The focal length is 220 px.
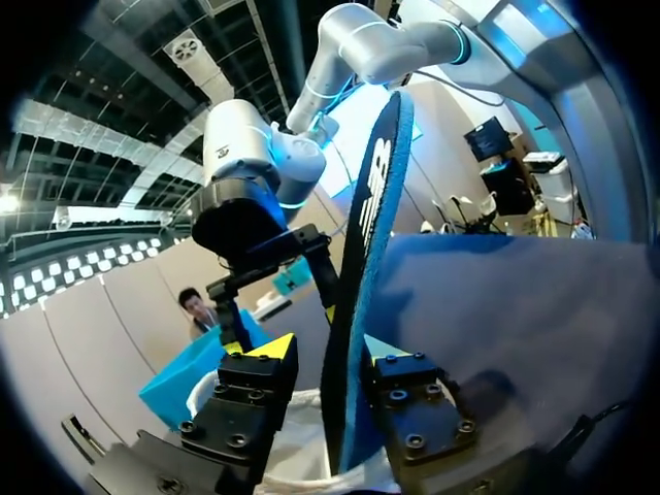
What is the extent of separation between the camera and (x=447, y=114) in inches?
74.68

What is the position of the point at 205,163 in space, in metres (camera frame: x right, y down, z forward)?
(-0.152, -0.110, 0.223)

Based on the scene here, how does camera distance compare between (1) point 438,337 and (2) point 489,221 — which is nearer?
(1) point 438,337

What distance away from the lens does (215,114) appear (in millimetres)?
246

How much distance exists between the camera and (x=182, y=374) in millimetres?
310

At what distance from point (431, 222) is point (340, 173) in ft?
3.386

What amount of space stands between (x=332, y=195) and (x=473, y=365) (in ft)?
6.488

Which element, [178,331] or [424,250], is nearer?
[424,250]

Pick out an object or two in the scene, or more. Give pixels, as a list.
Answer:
- insole (361, 288)

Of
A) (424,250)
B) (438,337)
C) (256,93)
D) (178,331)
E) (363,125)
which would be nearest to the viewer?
(438,337)

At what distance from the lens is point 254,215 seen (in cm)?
16.2

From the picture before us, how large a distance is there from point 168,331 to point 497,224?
12.047ft

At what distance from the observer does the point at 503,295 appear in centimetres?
22.2

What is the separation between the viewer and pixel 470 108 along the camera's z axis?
184.6 centimetres

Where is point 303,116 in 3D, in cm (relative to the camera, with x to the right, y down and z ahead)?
(-7.3, -40.9, 55.9)

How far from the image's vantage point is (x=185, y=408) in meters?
0.318

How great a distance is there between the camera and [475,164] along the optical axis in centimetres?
193.9

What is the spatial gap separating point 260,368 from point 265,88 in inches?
222.15
